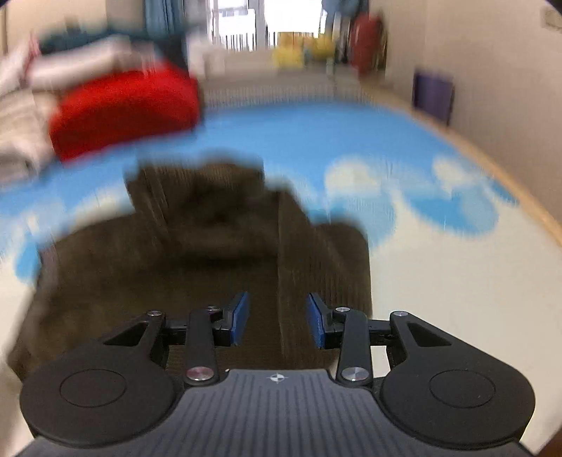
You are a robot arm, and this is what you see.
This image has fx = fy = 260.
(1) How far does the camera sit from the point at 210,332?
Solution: Roughly 0.077 m.
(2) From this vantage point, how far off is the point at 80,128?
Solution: Roughly 0.640 m.
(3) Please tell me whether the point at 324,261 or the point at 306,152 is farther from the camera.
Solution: The point at 306,152.
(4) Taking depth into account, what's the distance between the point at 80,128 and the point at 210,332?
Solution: Roughly 0.945 m.
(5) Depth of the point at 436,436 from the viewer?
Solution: Roughly 0.033 m.
